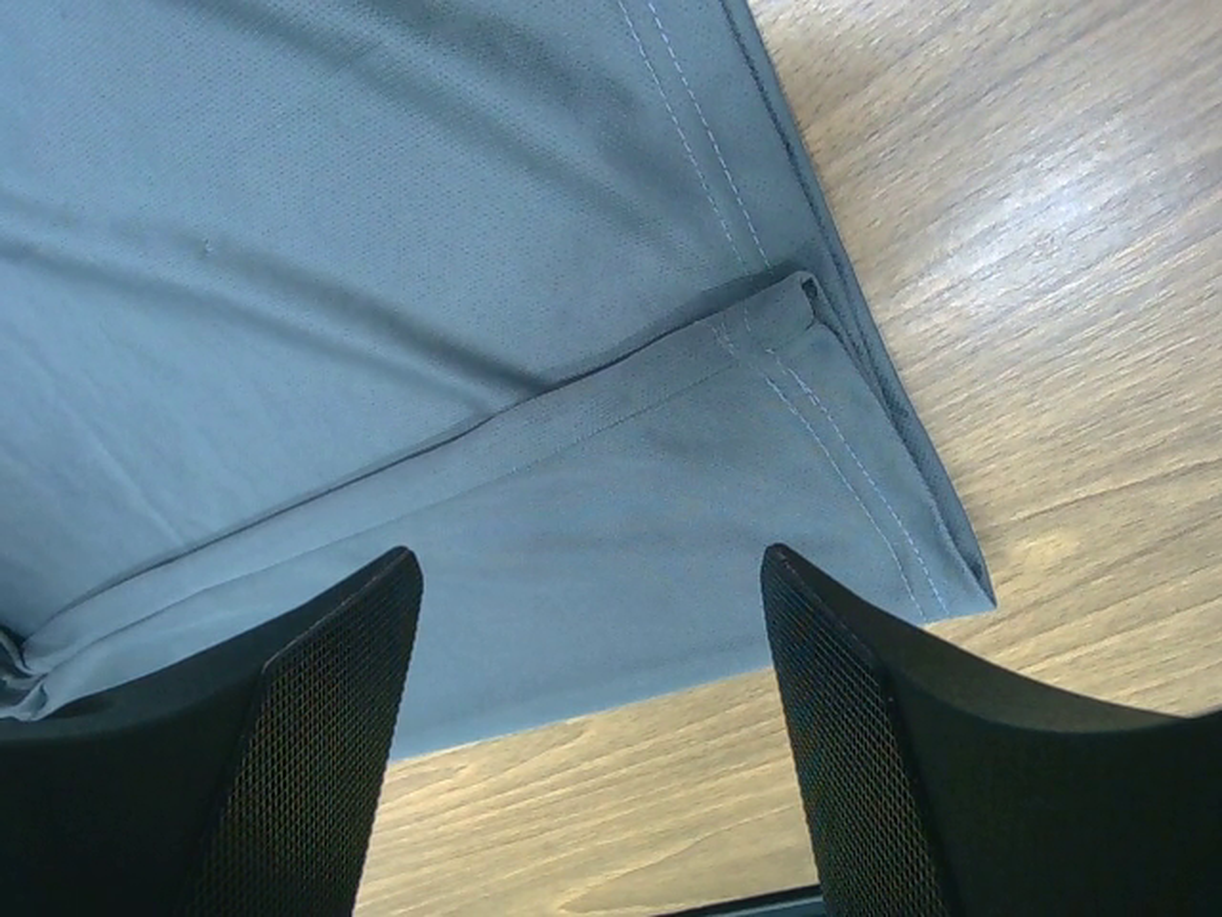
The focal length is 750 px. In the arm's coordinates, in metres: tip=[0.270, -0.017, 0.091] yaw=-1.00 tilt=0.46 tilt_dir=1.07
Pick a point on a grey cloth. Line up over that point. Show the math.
Grey cloth: at (478, 285)
Going straight down, the gripper lands at: (655, 413)
Error right in the image ≈ -0.051 m
Error up in the image ≈ 0.035 m
Image right, in the arm's axes = (cos(yaw), sin(yaw)) = (cos(-1.00), sin(-1.00)) = (0.540, -0.841)
Image up, in the arm's axes = (-sin(yaw), cos(yaw)) = (0.841, 0.540)
Move = error right · image right + error up · image up = -0.051 · (0.540, -0.841) + 0.035 · (0.841, 0.540) = (0.002, 0.062) m
New position = tip + move = (0.270, -0.017) + (0.002, 0.062) = (0.272, 0.045) m
Distance to move = √(0.002² + 0.062²) = 0.062 m
Lined up before the move (within 0.02 m)? 0.062 ≥ 0.02, so no
